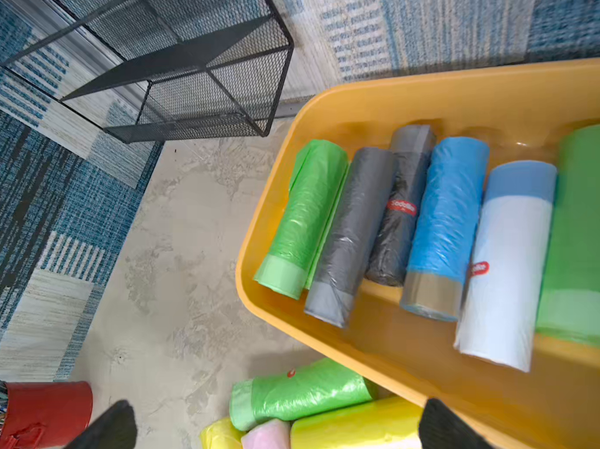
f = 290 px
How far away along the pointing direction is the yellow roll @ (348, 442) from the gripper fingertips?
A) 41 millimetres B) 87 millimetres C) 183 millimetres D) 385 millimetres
B
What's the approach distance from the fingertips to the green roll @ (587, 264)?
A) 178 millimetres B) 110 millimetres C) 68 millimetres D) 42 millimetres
B
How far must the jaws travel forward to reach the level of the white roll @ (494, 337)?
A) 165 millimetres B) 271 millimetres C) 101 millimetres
C
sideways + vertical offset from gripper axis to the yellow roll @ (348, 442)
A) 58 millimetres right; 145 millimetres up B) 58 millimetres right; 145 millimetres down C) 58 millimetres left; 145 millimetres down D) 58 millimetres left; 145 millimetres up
B
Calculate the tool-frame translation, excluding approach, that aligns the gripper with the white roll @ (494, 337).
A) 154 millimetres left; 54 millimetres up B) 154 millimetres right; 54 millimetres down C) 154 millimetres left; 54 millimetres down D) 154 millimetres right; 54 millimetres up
B
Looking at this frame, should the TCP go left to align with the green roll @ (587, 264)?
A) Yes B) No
B
